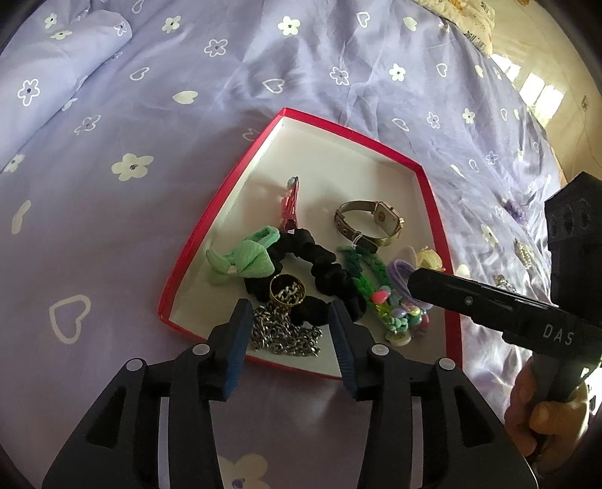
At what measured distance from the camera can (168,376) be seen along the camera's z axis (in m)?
0.07

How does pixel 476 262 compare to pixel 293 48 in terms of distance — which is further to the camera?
pixel 293 48

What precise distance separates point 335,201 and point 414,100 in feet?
1.29

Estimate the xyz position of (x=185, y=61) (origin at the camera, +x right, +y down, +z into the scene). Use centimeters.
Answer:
(-18.3, -32.6, 27.6)

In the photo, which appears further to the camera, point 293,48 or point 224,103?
point 293,48

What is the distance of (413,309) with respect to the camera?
14.9 centimetres

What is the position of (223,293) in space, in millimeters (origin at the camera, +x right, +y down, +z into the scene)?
(-43, 30, 143)

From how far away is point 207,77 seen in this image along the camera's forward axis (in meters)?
0.28

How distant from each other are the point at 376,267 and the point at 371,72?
0.41m

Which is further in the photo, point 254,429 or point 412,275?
point 412,275

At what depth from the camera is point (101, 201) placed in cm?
14.7

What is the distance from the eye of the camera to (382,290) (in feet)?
0.50

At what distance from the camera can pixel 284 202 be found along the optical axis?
0.19m

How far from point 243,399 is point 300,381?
0.04 metres

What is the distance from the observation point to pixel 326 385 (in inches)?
4.88

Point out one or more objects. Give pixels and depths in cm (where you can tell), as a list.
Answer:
- black scrunchie (320, 263): 15.5 cm
- gold watch (371, 225): 21.8 cm
- red-rimmed box (211, 225): 15.4 cm
- pink clip (289, 205): 18.4 cm
- green bow tie (245, 259)
- gold ring (286, 289)

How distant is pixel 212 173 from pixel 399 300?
0.19m

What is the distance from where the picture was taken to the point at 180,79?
10.51 inches
